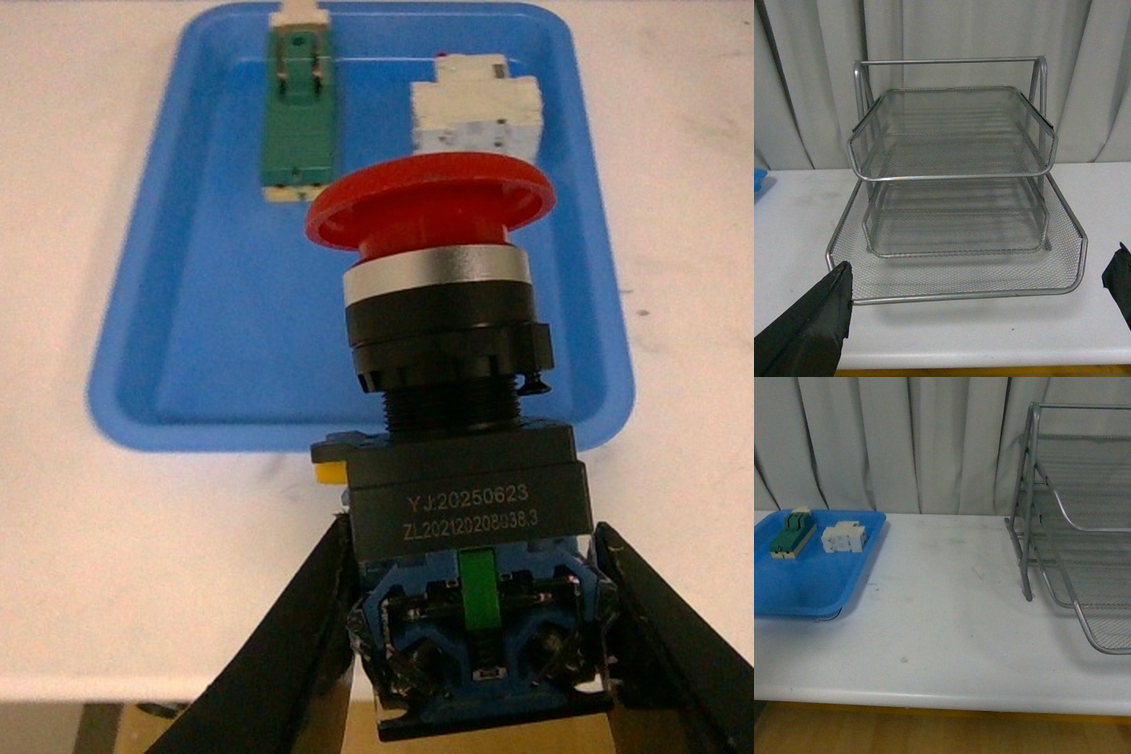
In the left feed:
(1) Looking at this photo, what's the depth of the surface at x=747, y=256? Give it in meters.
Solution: 0.365
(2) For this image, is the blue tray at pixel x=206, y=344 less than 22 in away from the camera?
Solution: Yes
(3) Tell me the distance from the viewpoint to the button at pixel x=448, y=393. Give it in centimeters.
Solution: 8.3
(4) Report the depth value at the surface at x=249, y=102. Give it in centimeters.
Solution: 43.1
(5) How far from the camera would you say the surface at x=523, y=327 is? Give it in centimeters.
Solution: 8.4
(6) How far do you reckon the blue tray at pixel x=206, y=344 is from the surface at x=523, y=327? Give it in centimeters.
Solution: 28.5
